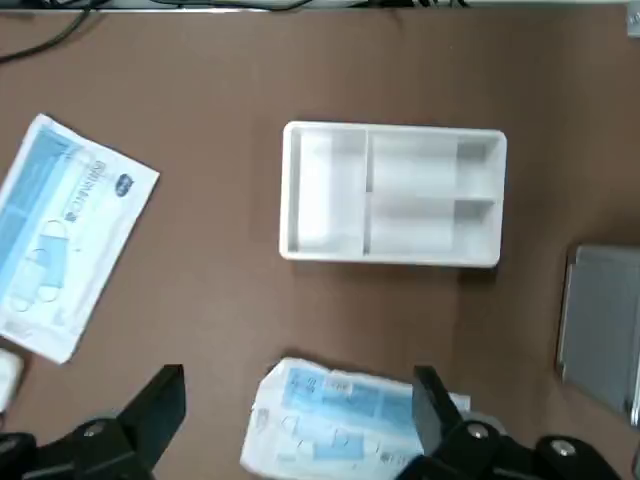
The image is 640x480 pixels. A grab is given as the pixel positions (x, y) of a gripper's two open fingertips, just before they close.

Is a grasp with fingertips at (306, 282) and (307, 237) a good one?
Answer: No

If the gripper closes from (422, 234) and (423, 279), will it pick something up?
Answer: Yes

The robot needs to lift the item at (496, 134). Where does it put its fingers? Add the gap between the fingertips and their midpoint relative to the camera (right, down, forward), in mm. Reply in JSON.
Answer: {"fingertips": [[383, 279], [391, 231]], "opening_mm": 55, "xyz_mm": [74, 12, 438]}

